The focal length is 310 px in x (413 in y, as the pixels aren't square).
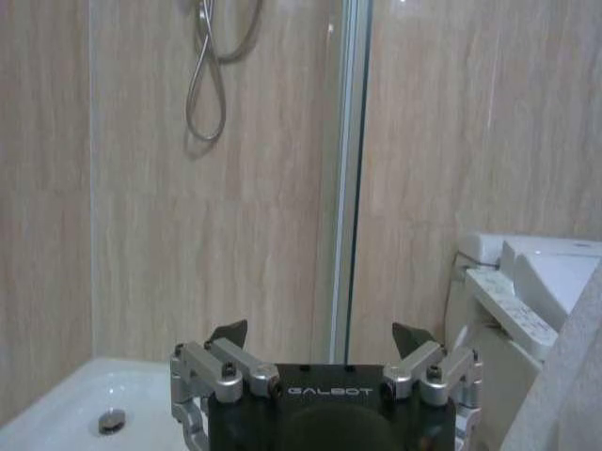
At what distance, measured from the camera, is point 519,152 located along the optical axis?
101.3 centimetres

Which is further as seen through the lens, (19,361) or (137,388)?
(137,388)

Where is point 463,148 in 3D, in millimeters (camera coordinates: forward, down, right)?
(1011, -195, 519)

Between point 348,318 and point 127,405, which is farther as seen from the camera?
point 127,405

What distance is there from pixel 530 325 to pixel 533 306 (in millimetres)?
101

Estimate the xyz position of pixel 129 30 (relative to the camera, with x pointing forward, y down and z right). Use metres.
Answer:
(0.976, -0.475, -0.572)

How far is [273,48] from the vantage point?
98.4 cm

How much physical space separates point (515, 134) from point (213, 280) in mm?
1079

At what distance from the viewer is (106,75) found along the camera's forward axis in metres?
0.985

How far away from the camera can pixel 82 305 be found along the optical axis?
100.2cm

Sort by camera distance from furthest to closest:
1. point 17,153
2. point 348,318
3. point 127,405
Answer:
point 127,405, point 17,153, point 348,318

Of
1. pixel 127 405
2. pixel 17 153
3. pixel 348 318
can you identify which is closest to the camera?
pixel 348 318

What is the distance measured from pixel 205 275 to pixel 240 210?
0.682ft

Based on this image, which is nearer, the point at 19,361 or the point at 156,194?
the point at 19,361

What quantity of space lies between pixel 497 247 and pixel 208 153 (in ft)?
2.939

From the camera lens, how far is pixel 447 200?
1022 millimetres

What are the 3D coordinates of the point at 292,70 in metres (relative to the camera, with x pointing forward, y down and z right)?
(0.990, -0.382, -0.048)

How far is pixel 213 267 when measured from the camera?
103.8 centimetres

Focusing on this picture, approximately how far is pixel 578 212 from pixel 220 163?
1.211 meters

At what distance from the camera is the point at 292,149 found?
1.008m

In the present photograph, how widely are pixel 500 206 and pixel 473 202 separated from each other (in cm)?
9.4

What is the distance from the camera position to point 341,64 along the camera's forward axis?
60.8 centimetres

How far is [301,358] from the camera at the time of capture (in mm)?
1060
